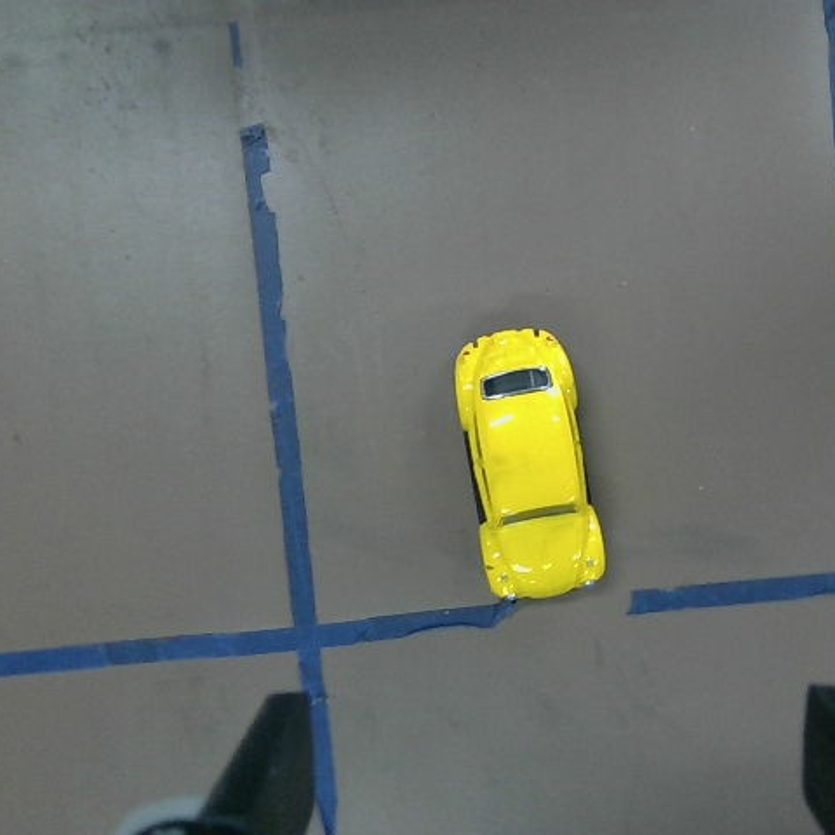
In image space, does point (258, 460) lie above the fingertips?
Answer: Yes.
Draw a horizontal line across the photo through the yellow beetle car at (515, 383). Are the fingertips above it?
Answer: No.
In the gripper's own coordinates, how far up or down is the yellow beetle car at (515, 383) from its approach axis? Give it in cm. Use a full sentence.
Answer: The gripper's vertical error to the yellow beetle car at (515, 383), expressed in its own frame, is 5.8 centimetres up.
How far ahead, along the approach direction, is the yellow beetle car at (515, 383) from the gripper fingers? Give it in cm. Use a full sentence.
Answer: Ignoring sideways offset, the yellow beetle car at (515, 383) is ahead of the fingertips along the gripper's axis by 15.0 centimetres.
